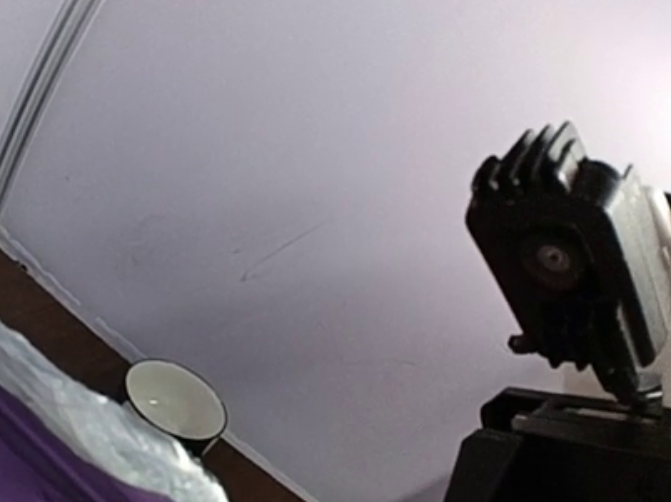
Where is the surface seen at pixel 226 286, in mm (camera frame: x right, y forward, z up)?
(-130, 657, -41)

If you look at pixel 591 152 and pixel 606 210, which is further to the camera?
pixel 591 152

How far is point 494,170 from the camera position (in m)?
0.12

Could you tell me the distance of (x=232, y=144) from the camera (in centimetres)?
63.2

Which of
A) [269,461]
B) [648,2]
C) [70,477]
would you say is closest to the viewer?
[70,477]

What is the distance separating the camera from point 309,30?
597 millimetres

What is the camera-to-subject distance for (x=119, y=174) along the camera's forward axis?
2.194ft

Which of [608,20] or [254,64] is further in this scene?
[254,64]

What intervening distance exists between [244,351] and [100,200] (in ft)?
0.88

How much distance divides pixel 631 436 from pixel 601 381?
0.02 metres

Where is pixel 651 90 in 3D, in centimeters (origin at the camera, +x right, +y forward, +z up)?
(33.8, 52.6, 17.8)

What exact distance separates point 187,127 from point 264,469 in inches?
16.19

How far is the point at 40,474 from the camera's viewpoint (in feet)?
0.30

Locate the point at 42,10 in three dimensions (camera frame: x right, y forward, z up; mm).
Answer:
(-359, 603, 316)

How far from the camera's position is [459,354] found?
0.61 meters

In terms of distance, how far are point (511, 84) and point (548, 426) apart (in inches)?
19.24

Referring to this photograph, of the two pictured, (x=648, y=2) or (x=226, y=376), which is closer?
(x=648, y=2)

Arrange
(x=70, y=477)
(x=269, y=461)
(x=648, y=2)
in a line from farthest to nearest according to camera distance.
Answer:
(x=269, y=461) > (x=648, y=2) > (x=70, y=477)

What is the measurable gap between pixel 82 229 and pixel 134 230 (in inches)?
3.26

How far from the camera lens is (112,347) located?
667 mm

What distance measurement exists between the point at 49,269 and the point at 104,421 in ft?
2.32

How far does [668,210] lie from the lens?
112mm

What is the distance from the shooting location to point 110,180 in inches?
26.48
